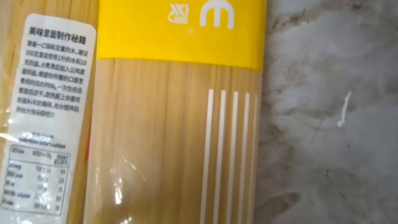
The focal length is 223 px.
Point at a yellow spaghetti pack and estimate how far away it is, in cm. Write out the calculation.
Position in the image: (170, 155)
Endpoints: (93, 107), (258, 118)
Span in pixels = sqrt((258 - 93)^2 + (118 - 107)^2) = 165 px
Physical span ≈ 7.6 cm
Depth = focal length * physical span / span in pixels = 223 * 7.6 / 165 = 10.3 cm
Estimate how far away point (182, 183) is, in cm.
9.8
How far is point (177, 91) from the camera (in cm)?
9.9
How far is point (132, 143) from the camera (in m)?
0.099
